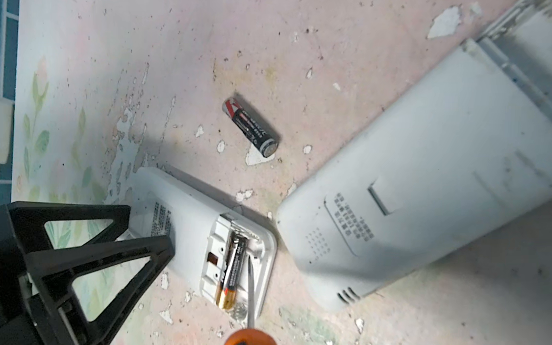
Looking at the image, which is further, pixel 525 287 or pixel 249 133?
pixel 249 133

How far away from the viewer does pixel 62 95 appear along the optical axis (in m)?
0.36

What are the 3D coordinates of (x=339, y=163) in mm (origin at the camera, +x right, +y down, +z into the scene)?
(27, -3, 147)

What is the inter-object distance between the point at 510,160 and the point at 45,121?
465 millimetres

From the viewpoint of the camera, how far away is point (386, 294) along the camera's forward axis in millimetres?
148

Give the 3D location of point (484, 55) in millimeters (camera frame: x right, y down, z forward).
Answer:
(67, -36, 118)

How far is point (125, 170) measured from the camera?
0.28m

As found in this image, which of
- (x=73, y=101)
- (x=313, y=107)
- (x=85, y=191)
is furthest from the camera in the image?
(x=73, y=101)

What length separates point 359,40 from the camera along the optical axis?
16.1 centimetres

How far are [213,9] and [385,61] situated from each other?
0.401 feet

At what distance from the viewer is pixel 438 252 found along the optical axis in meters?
0.12

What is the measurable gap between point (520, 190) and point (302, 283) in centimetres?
10.1

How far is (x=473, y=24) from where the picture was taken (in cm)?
13.6

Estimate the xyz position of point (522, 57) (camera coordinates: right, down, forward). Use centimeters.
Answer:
(8.0, -3.5, 12.0)

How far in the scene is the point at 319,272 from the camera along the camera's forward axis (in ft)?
0.49

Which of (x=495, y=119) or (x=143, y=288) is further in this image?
(x=143, y=288)

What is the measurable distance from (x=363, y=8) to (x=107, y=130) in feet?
0.80

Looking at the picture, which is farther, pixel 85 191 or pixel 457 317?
pixel 85 191

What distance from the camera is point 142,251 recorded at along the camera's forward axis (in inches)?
7.61

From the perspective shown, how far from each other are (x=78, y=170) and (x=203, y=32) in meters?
0.22

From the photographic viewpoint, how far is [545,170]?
10.7 centimetres

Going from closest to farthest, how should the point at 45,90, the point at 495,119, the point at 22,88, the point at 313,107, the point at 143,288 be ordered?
1. the point at 495,119
2. the point at 313,107
3. the point at 143,288
4. the point at 45,90
5. the point at 22,88

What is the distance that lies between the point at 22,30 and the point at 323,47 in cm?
49.5
